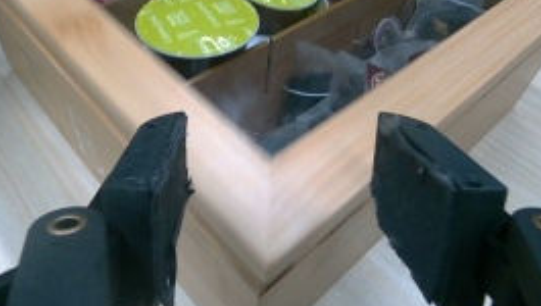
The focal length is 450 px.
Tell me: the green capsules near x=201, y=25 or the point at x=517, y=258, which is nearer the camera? The point at x=517, y=258
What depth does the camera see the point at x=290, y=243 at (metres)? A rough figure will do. 0.12 m
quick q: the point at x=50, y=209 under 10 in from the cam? Yes
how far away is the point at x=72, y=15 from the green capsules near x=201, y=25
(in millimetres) 52 mm
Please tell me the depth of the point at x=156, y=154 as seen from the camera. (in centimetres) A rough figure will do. 8 cm
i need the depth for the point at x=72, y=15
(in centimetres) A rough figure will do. 17 cm
